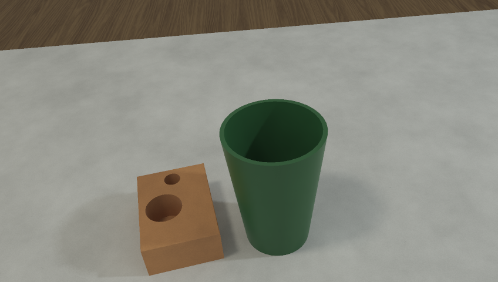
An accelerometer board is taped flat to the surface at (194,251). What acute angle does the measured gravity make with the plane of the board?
Approximately 0°
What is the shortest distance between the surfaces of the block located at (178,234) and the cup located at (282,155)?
Approximately 1.8 centimeters
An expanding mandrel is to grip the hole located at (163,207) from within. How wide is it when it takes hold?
Approximately 2.8 centimeters
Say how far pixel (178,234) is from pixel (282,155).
Approximately 9.5 centimeters
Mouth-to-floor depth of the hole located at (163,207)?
Approximately 2.5 centimeters
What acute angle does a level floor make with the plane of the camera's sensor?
Approximately 51°
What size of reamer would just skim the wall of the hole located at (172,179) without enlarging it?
Approximately 1.3 centimeters
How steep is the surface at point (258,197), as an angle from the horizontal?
Approximately 84°
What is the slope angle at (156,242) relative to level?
Approximately 0°
